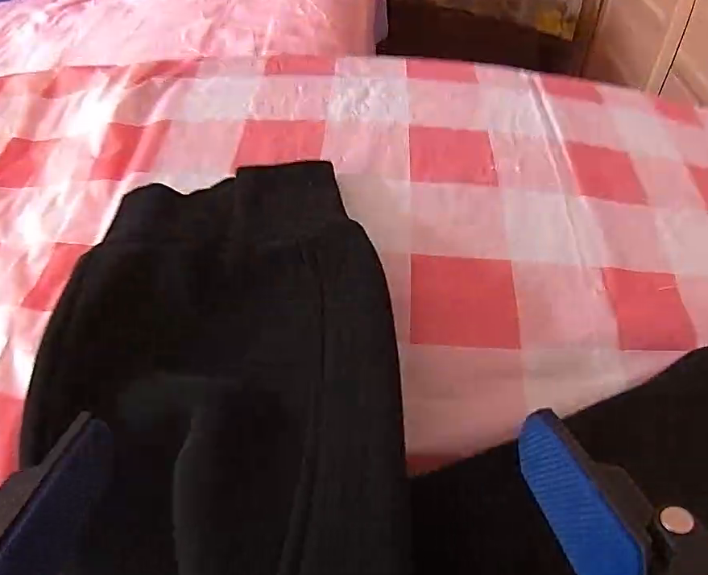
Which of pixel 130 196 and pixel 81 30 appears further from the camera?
pixel 81 30

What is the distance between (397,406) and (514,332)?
0.080m

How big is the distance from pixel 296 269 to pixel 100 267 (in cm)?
9.6

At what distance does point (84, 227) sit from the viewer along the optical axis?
0.268 metres

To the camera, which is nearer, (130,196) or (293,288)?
(293,288)

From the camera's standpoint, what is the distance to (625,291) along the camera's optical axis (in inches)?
9.70

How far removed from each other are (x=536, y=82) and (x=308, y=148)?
0.647ft

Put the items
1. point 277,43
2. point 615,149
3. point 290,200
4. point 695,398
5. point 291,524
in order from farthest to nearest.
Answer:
point 277,43 → point 615,149 → point 290,200 → point 695,398 → point 291,524

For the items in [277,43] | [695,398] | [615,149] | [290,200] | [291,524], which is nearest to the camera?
[291,524]

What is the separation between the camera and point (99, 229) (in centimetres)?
26.6

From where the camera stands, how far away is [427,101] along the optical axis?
1.085 feet

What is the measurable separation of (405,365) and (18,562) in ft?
0.594

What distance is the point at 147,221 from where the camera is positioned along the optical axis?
0.803 feet

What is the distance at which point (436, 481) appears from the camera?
18.1 cm

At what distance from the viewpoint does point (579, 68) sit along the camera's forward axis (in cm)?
123.3

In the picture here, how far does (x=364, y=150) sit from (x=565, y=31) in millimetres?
1163

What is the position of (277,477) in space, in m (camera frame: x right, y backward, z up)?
(-0.027, -0.172, -0.070)

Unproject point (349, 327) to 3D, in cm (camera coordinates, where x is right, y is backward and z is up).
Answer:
(-0.2, -20.7, -1.7)

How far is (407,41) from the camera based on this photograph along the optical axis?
1.228 meters

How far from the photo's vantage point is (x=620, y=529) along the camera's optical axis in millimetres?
65

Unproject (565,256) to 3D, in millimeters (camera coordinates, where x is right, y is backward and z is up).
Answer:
(117, -258, 17)

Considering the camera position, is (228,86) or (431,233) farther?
(228,86)

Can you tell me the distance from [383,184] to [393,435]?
0.513 feet
